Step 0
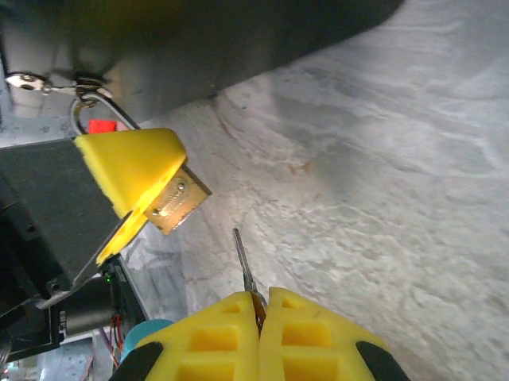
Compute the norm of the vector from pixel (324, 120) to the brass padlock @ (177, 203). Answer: Approximately 2.9 in.
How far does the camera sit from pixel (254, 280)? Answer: Approximately 5.6 in.
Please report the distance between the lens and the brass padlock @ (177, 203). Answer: Approximately 5.5 in.
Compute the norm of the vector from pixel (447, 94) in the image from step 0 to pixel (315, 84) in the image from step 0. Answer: Approximately 1.8 in.
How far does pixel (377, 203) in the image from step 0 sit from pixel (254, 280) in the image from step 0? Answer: Approximately 2.9 in.
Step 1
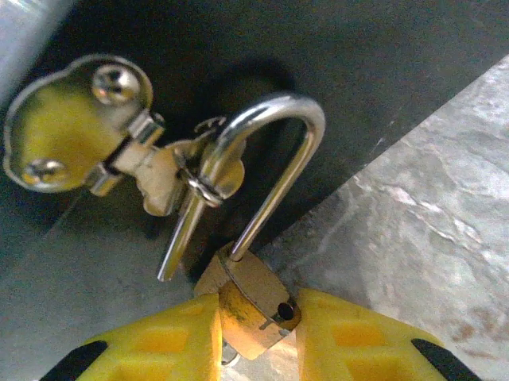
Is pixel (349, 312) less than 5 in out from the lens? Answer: Yes.
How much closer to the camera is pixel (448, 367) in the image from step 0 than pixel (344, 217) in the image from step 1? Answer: 0.9 in.
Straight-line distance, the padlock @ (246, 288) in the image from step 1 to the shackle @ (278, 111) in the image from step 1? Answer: Approximately 2.0 in.
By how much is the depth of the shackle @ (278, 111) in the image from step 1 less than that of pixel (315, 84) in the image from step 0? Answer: 2.2 in.
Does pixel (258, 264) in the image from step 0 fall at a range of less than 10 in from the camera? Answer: Yes.
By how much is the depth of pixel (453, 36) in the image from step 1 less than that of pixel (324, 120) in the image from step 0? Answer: 1.4 in.
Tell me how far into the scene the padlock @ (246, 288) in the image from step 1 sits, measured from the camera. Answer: Approximately 3.2 in.
